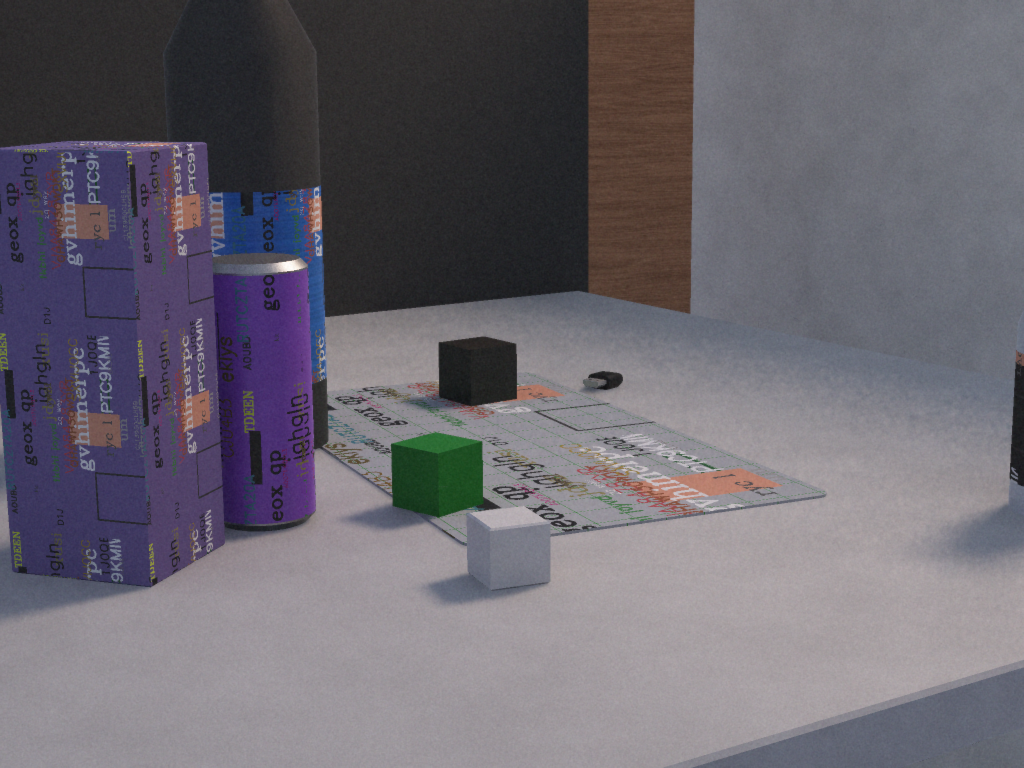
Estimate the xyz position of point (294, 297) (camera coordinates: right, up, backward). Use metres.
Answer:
(-0.106, 0.042, -0.808)

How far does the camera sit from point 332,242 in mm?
1471

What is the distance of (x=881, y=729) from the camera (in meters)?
0.604

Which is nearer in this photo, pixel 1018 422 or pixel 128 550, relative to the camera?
pixel 128 550

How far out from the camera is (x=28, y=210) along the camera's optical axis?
28.45 inches

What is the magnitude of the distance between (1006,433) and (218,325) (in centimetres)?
49.8

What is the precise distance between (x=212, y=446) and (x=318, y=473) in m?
0.156

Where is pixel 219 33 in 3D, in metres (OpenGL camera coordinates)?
(-0.163, 0.195, -0.922)

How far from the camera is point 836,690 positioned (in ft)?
2.021

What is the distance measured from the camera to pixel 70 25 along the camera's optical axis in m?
1.314

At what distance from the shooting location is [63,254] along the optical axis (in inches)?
28.39

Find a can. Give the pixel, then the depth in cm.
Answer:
(264, 390), 80.7 cm

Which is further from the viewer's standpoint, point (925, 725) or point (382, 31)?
point (382, 31)

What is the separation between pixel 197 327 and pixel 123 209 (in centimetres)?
7.9

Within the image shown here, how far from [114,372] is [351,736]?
22.7cm

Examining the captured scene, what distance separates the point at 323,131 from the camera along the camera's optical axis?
1448 mm

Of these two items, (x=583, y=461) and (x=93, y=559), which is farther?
(x=583, y=461)

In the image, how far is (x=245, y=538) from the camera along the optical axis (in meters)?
0.814
